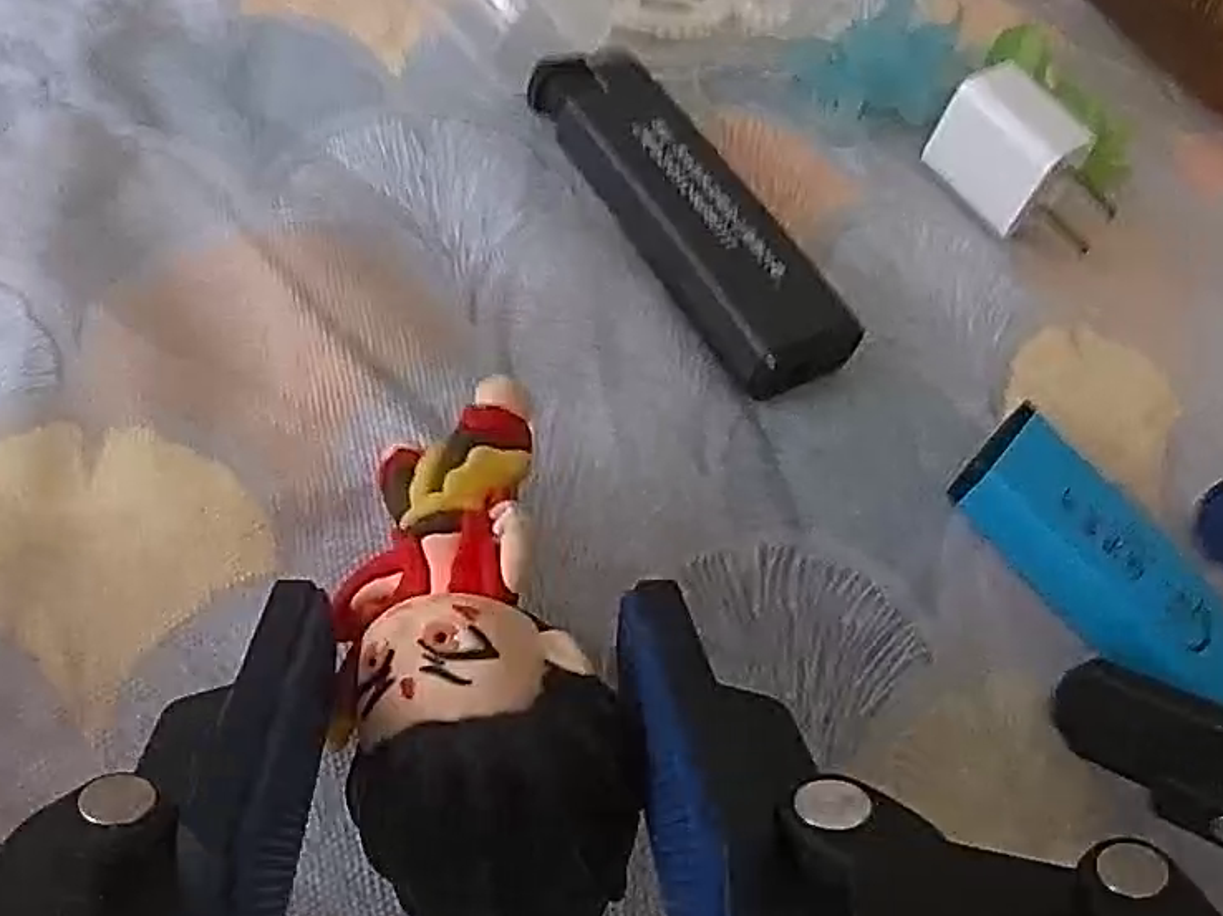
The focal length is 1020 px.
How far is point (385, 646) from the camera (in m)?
0.111
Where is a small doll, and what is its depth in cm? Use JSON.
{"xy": [493, 771], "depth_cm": 9.6}
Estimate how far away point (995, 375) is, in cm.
18.1
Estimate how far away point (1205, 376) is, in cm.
19.3
